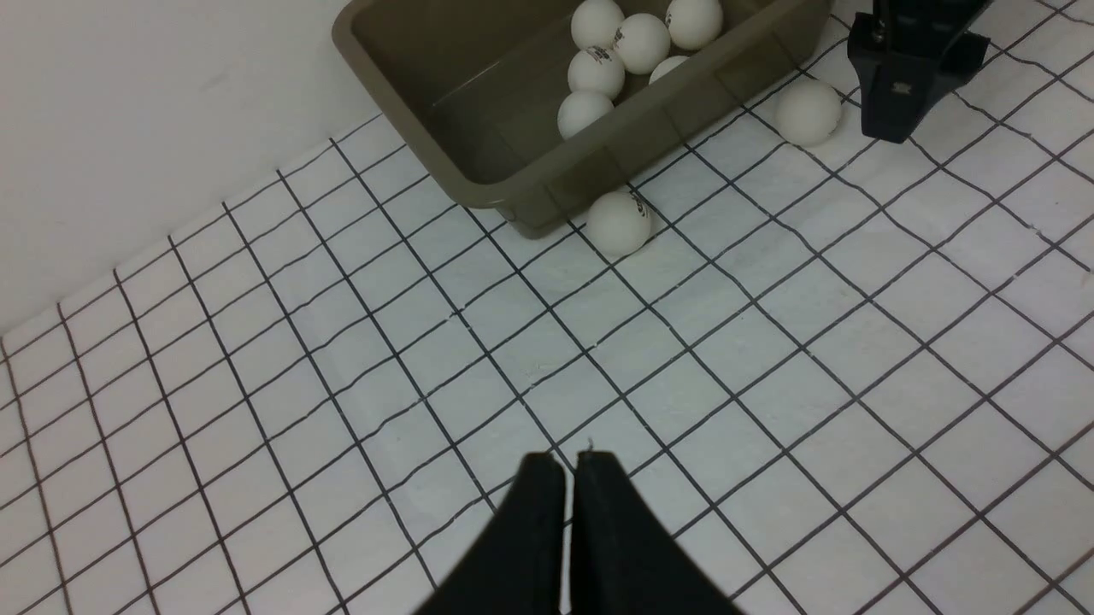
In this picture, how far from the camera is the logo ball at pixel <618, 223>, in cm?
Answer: 46.9 cm
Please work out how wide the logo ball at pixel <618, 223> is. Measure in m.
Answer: 0.041 m
